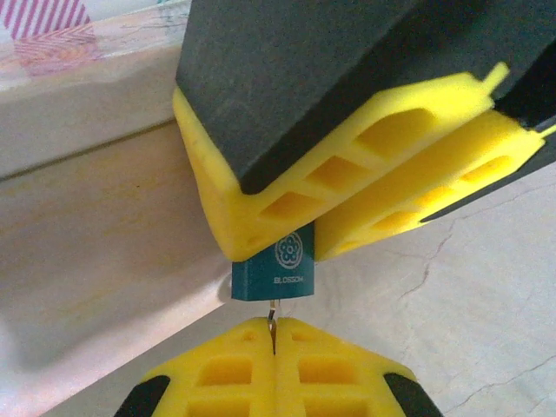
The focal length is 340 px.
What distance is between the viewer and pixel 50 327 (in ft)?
0.286

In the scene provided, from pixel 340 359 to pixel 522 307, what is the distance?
15.1 cm

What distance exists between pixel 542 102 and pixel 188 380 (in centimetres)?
7.7

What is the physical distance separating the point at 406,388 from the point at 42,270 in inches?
3.33

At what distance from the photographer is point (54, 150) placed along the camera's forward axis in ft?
0.250

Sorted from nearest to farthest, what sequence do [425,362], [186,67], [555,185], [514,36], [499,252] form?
[514,36] < [186,67] < [425,362] < [499,252] < [555,185]

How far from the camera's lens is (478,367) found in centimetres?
15.3

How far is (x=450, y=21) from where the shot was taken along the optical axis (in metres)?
0.037

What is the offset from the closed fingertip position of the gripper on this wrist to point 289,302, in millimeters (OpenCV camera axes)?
(8, 13, 83)

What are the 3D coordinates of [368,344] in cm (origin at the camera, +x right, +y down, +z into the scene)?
(4.6, 6.4, 16.1)

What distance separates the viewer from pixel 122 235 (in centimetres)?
9.0

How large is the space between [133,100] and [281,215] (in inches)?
1.80

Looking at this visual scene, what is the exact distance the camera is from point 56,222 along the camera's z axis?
0.081 m

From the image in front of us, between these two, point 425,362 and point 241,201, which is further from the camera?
point 425,362

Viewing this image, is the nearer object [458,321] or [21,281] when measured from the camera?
[21,281]

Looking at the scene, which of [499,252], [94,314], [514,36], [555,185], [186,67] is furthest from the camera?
[555,185]

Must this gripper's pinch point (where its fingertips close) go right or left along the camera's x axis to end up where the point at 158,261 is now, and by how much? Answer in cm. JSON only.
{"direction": "left", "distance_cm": 3.4}

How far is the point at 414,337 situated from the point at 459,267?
0.051m

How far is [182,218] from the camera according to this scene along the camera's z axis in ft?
0.319

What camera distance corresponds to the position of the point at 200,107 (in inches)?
2.67

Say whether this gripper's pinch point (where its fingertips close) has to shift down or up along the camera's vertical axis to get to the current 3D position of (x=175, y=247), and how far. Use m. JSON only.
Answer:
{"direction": "up", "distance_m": 0.024}

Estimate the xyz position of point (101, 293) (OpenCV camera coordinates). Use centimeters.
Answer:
(-4.6, 2.3, 9.2)

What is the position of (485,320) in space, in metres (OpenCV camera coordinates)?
(0.105, 0.055, 0.167)

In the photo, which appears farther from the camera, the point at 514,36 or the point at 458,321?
the point at 458,321

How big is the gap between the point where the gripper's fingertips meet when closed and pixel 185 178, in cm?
5.0

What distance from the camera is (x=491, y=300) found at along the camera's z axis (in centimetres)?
17.3
